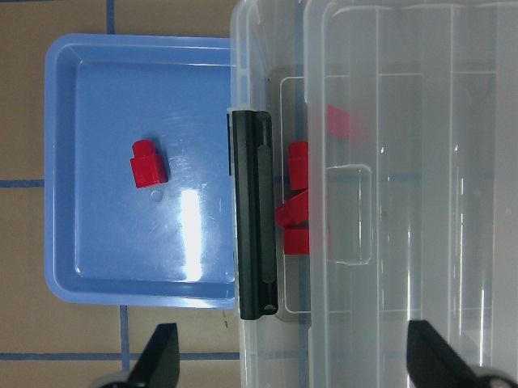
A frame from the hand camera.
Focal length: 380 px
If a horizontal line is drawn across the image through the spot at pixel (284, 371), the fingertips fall above it.
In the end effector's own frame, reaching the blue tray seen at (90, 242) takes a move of 24.1 cm left, 4.2 cm down and 33.2 cm forward.
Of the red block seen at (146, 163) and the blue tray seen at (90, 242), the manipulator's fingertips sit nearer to the red block.
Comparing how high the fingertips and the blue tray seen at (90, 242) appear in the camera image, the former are lower.
